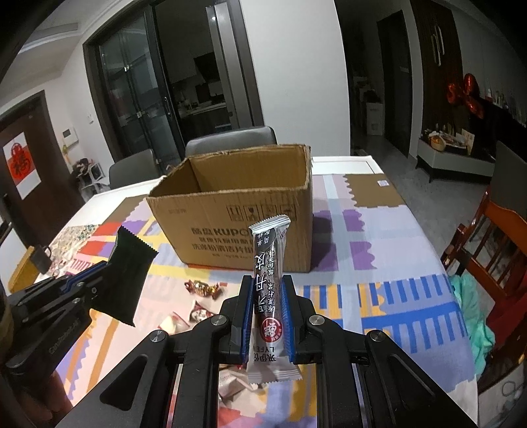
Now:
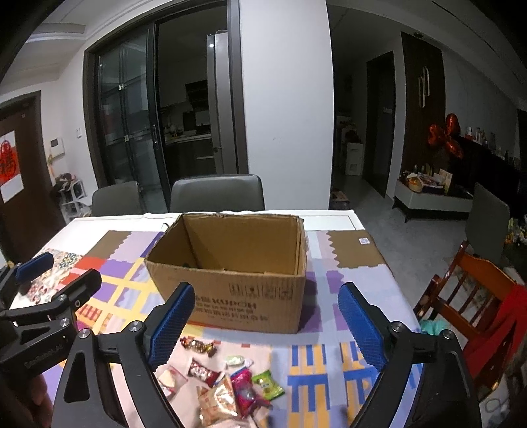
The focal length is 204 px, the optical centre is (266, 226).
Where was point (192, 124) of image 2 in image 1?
[207, 95]
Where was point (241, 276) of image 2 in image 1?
[237, 193]
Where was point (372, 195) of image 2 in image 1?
[394, 154]
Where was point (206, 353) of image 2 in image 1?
[210, 296]
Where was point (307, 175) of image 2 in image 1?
[325, 131]
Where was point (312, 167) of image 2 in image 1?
[330, 123]
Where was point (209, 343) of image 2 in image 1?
[214, 285]
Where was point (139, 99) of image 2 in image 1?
[147, 77]
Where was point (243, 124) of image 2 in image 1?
[254, 85]
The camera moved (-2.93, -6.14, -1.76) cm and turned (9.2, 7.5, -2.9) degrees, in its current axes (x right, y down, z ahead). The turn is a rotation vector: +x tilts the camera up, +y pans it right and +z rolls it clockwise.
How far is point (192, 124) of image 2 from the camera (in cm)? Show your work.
Same point in image 1: (207, 95)
Lens distortion: too large to triangulate
Depth ≈ 326.7 cm
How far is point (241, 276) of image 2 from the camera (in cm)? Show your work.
Same point in image 1: (237, 193)
Lens distortion: small
With the camera's turn undone = (237, 193) rotated by (-9.2, -7.5, 2.9) degrees = (211, 224)
Disparity in y = 224 - 276 = -52 px
Pixels from centre = 224 - 226 = -2 px
Depth = (focal length × move down - pixels from centre × move ahead) / disparity = (204 × (-6.14) - (-2) × (-1.76)) / (-52) = (-1252.56 - 3.52) / (-52) = -1256.08 / (-52) = 24.2 cm
